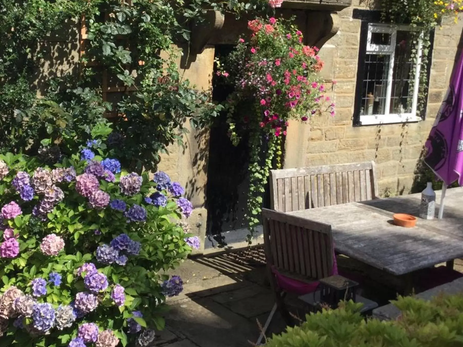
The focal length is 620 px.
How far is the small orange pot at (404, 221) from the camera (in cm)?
509.8
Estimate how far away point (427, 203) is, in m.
5.359
